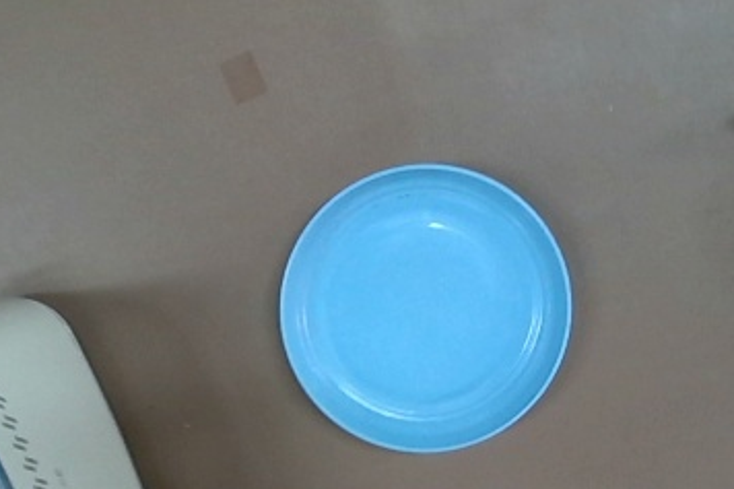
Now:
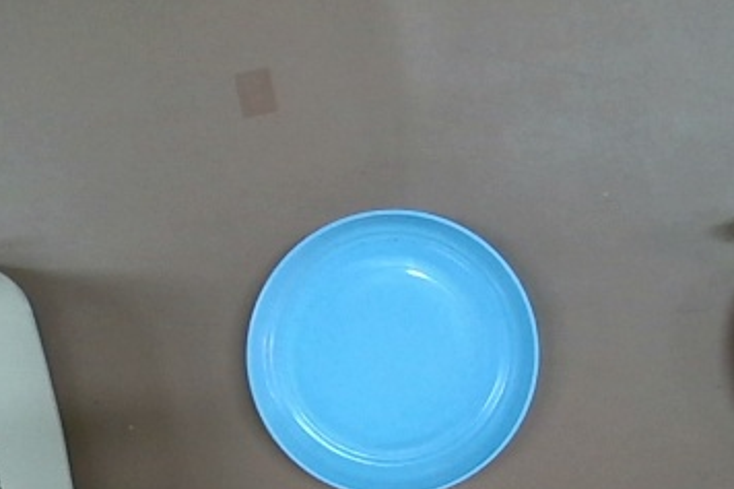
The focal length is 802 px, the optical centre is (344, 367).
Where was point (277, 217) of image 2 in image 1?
[287, 196]
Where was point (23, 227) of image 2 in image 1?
[49, 253]
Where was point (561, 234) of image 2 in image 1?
[573, 157]
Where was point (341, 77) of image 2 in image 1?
[323, 45]
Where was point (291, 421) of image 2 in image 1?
[338, 392]
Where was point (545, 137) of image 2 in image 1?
[539, 63]
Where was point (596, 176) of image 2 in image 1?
[598, 92]
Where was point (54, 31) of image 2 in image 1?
[40, 58]
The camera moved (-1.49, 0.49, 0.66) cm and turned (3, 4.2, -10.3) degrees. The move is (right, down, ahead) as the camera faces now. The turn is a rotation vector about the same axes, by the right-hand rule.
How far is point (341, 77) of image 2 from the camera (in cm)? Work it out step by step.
Match in image 1: (323, 45)
Lens distortion: small
With the camera's turn undone = (323, 45) rotated by (-3, -4.2, 10.3) degrees = (319, 88)
Parallax in x = 319 - 341 = -22 px
Pixels from centre = 319 - 344 = -25 px
Depth = (focal length × move right - pixels from centre × move ahead) / parallax = (802 × (-1.49) - (-25) × 0.66) / (-22) = (-1194.98 - (-16.5)) / (-22) = -1178.48 / (-22) = 53.6 cm
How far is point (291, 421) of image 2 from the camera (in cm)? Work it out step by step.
Match in image 1: (338, 392)
Lens distortion: small
With the camera's turn undone = (338, 392) rotated by (-3, -4.2, 10.3) degrees = (271, 427)
Parallax in x = 271 - 291 = -20 px
Pixels from centre = 271 - 344 = -73 px
Depth = (focal length × move right - pixels from centre × move ahead) / parallax = (802 × (-1.49) - (-73) × 0.66) / (-20) = (-1194.98 - (-48.18)) / (-20) = -1146.8 / (-20) = 57.3 cm
